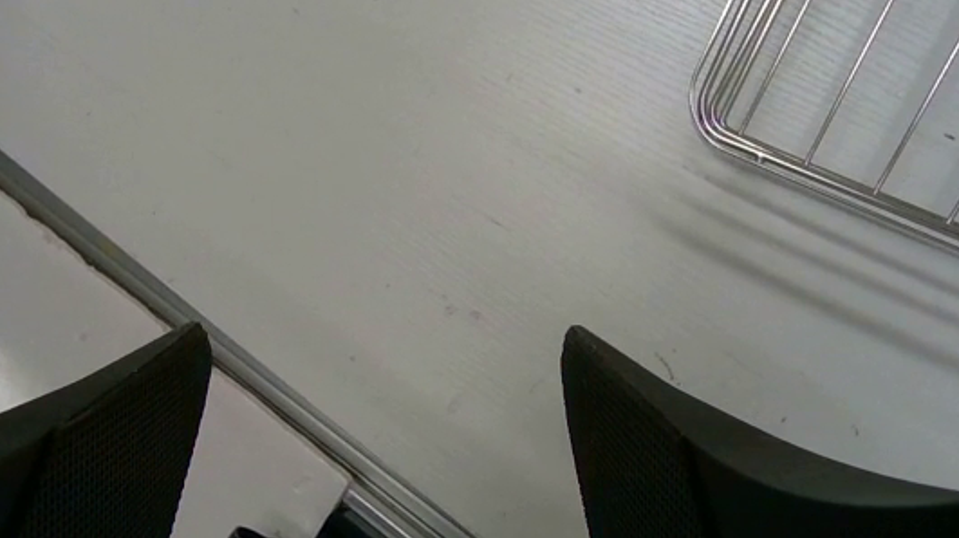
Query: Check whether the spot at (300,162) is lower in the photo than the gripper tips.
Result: no
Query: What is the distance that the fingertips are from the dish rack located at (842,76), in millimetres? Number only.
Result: 287
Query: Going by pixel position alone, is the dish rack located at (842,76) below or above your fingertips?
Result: above
